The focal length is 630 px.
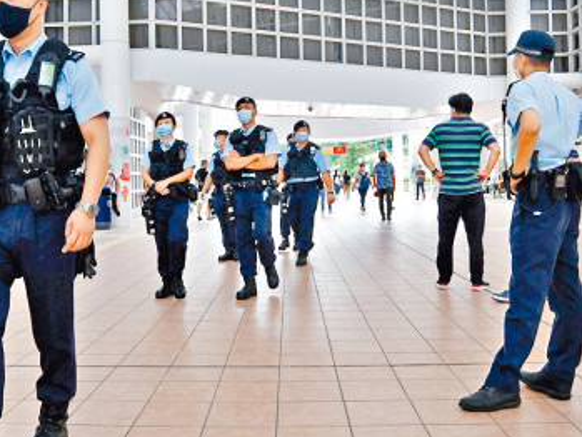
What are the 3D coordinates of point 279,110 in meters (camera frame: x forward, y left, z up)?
(24.24, 0.45, 4.22)

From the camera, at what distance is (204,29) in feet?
63.2

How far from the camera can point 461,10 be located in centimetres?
2515

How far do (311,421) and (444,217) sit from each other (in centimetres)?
365

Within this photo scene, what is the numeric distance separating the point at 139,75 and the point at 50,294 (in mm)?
16424

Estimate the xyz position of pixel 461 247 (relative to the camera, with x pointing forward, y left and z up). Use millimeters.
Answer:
(10760, -2921, -487)

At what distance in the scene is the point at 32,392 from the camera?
3.60 m

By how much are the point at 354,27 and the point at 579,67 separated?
10.8m

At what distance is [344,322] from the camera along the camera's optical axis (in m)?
5.25

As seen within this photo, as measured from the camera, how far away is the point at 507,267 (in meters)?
8.33

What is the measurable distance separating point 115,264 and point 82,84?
7.08 metres

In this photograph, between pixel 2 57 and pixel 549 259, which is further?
pixel 549 259

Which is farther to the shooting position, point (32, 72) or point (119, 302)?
point (119, 302)

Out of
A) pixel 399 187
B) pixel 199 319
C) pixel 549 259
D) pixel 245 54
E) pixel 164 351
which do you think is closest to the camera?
pixel 549 259

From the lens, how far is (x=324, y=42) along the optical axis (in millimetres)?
21825

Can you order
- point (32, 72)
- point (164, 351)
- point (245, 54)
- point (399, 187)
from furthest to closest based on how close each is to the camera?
1. point (399, 187)
2. point (245, 54)
3. point (164, 351)
4. point (32, 72)

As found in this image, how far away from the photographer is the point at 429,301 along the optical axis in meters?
6.03

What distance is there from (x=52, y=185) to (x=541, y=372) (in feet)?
8.84

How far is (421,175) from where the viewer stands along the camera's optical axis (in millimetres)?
30028

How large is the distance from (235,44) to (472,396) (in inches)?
719

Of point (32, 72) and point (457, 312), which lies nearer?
point (32, 72)

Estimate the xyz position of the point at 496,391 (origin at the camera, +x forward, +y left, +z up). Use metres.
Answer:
(3.21, -1.04, -0.87)

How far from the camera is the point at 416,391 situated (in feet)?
11.5
